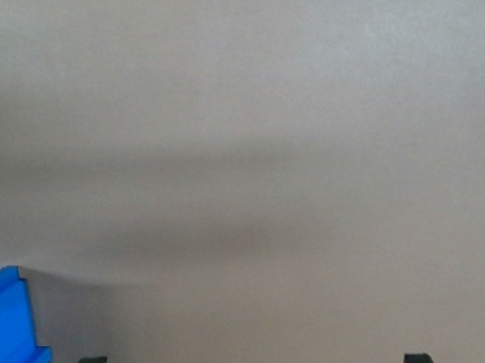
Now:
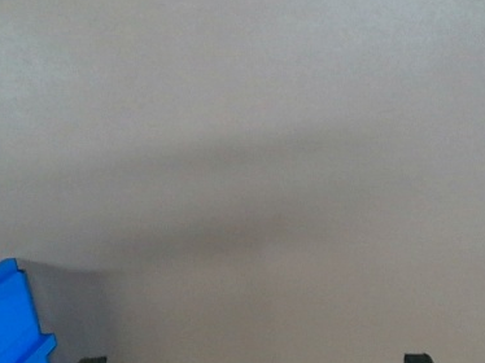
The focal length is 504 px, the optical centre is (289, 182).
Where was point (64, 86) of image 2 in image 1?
[85, 94]
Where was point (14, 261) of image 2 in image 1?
[16, 269]
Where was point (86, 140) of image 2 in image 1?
[103, 150]
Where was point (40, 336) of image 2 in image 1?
[37, 349]
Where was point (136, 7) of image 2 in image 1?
[167, 20]
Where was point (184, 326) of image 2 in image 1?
[187, 346]
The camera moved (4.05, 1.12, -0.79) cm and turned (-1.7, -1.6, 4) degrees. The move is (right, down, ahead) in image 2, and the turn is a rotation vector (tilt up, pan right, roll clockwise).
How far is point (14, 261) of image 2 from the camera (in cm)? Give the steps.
In image 1: (16, 269)
Lens distortion: small
Corrected for the turn = (16, 269) rotated by (1.7, 1.6, -4) degrees = (41, 270)
Disparity in x = 41 − 14 = 27 px
Pixels from centre = 41 − 289 = -248 px
Depth = (focal length × move right − pixels from centre × move ahead) / disparity = (504 × 4.05 − (-248) × (-0.79)) / 27 = (2041.2 − 195.92) / 27 = 1845.28 / 27 = 68.3 cm
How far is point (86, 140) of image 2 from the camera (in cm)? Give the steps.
In image 1: (103, 150)
Lens distortion: small
Corrected for the turn = (103, 150) rotated by (1.7, 1.6, -4) degrees = (116, 148)
Disparity in x = 116 − 86 = 30 px
Pixels from centre = 116 − 289 = -173 px
Depth = (focal length × move right − pixels from centre × move ahead) / disparity = (504 × 4.05 − (-173) × (-0.79)) / 30 = (2041.2 − 136.67) / 30 = 1904.53 / 30 = 63.5 cm
